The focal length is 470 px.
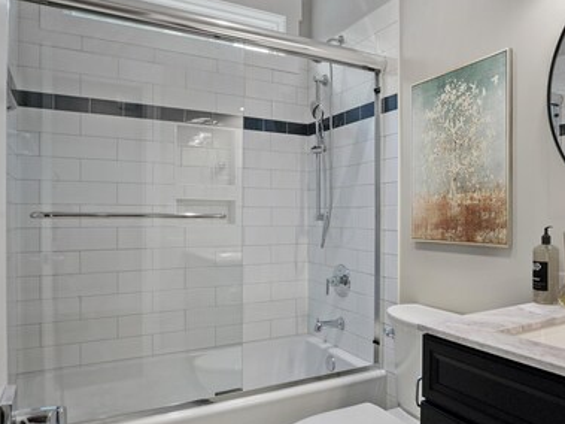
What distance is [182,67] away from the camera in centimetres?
220

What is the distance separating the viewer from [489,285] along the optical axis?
161 centimetres

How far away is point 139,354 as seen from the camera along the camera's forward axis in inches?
86.3

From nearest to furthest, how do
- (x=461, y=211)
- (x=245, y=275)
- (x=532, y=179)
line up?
(x=532, y=179) < (x=461, y=211) < (x=245, y=275)

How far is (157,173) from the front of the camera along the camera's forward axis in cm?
222

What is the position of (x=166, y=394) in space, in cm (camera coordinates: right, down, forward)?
(-47, 76, 200)

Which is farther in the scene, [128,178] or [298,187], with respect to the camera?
[298,187]

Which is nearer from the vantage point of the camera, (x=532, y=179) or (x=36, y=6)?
(x=532, y=179)

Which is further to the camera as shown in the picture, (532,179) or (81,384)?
(81,384)

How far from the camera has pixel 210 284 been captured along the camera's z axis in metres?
2.24

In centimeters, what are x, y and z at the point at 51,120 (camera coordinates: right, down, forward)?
(-96, -39, 216)

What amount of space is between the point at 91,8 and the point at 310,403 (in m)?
1.79

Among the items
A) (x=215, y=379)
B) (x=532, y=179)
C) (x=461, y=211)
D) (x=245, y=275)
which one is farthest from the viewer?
(x=245, y=275)

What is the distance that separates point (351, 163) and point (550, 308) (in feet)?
4.57

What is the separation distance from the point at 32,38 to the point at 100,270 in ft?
3.30

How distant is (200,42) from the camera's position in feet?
7.14

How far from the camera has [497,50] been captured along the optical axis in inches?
62.9

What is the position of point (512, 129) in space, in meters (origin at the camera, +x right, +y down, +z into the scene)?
(0.80, -0.29, 1.53)

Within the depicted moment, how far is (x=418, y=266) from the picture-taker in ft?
6.52

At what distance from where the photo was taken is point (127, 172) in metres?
2.21

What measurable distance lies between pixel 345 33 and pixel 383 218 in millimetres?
1086

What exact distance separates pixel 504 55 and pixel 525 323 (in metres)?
0.95

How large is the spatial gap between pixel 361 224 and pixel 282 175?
0.68m
